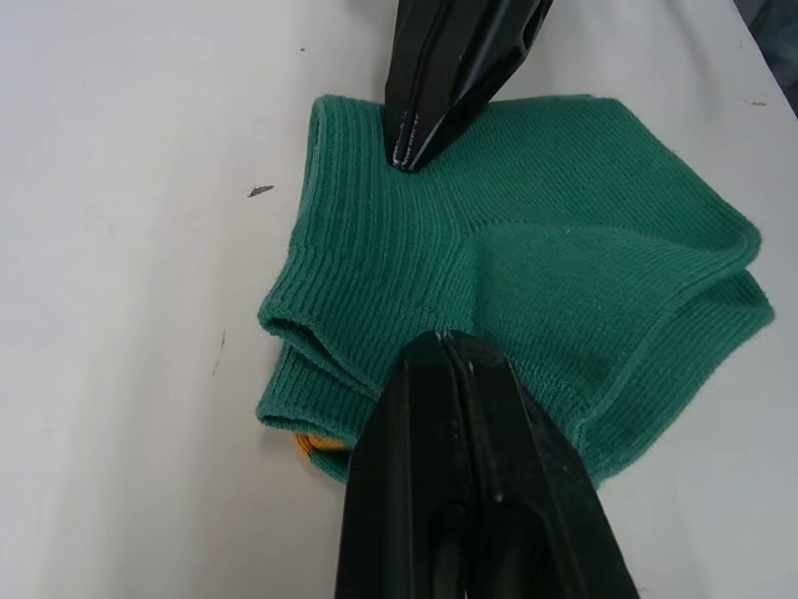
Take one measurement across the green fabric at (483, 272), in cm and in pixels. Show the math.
Physical size ~ 10.1 cm
Edge pixels: (290, 246), (772, 313)
Apparent size = sqrt((772 - 290)**2 + (313 - 246)**2) = 487 px
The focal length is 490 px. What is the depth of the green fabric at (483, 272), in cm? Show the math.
Depth = focal length * physical size / apparent size = 490 * 10.1 / 487 = 10.2 cm
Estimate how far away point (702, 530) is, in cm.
10.5
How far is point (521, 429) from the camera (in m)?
0.065
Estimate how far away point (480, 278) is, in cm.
10.9
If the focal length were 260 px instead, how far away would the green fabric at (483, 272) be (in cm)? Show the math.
Depth = focal length * physical size / apparent size = 260 * 10.1 / 487 = 5.4 cm
